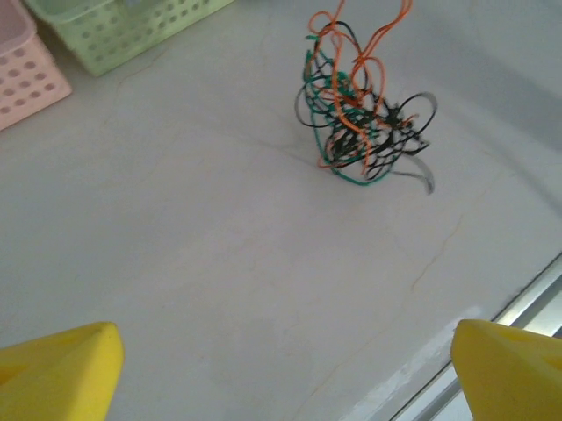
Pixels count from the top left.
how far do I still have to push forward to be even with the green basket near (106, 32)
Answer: 293 mm
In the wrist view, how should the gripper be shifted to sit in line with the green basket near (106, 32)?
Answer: 169 mm to the left, then 83 mm up
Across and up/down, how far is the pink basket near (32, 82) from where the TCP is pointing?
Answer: 231 mm to the left, then 42 mm up
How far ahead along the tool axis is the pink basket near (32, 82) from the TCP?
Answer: 260 mm
